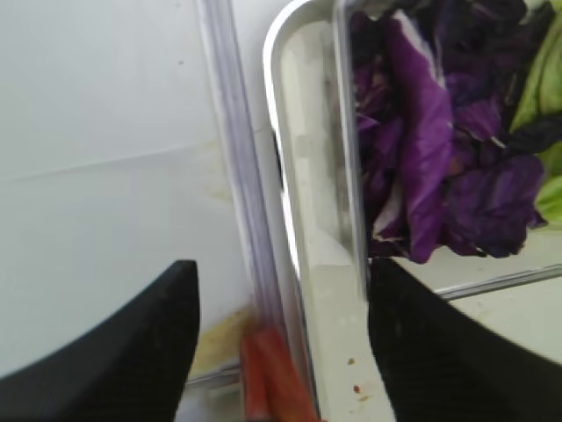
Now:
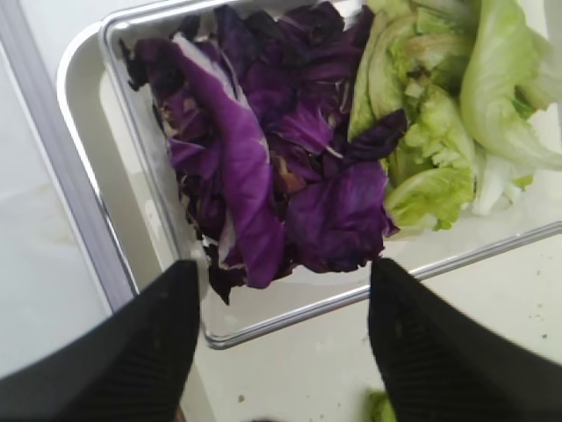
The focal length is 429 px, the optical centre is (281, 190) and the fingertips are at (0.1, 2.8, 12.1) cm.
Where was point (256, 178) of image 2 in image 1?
[438, 158]
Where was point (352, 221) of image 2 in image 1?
[505, 210]
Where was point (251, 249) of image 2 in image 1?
[419, 225]
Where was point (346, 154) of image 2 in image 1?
[508, 145]
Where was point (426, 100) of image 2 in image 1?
out of view
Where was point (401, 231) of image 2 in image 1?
[548, 225]
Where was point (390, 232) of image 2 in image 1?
[536, 225]
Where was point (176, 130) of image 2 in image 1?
[358, 103]
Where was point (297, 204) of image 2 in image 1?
[455, 187]
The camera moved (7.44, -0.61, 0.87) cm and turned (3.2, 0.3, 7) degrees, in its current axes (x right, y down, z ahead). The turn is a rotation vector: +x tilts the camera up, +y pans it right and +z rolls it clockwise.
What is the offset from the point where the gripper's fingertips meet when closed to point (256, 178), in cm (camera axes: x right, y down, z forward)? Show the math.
In image 1: (438, 158)
Lens distortion: small
With the camera's turn undone = (438, 158) rotated by (-3.2, -0.3, -7) degrees = (431, 163)
Shift in x = 431 − 256 = 175 px
Pixels from centre = 431 − 281 = 150 px
Depth = (focal length × move right − pixels from centre × move ahead) / shift = (429 × 7.44 − 150 × 0.87) / 175 = (3191.76 − 130.5) / 175 = 3061.26 / 175 = 17.5 cm
Right of the camera = (x − centre x) × depth / focal length = (256 − 281) × 17.5 / 429 = -1.0 cm
Down from the camera = (y − centre y) × depth / focal length = (178 − 190) × 17.5 / 429 = -0.5 cm
From the fingertips = (right, down, depth) − fingertips = (-1.0, -0.5, 17.5) − (0.1, 2.8, 12.1) = (-1.1, -3.3, 5.4) cm
Between the fingers? no
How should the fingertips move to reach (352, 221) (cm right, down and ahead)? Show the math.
In image 1: (505, 210)
Lens distortion: small
With the camera's turn undone = (505, 210) rotated by (-3.2, -0.3, -7) degrees = (505, 207)
Shift in x = 505 − 352 = 153 px
Pixels from centre = 505 − 281 = 224 px
Depth = (focal length × move right − pixels from centre × move ahead) / shift = (429 × 7.44 − 224 × 0.87) / 153 = (3191.76 − 194.88) / 153 = 2996.88 / 153 = 19.6 cm
Right of the camera = (x − centre x) × depth / focal length = (352 − 281) × 19.6 / 429 = 3.2 cm
Down from the camera = (y − centre y) × depth / focal length = (221 − 190) × 19.6 / 429 = 1.4 cm
From the fingertips = (right, down, depth) − fingertips = (3.2, 1.4, 19.6) − (0.1, 2.8, 12.1) = (3.1, -1.4, 7.5) cm
Between the fingers? no
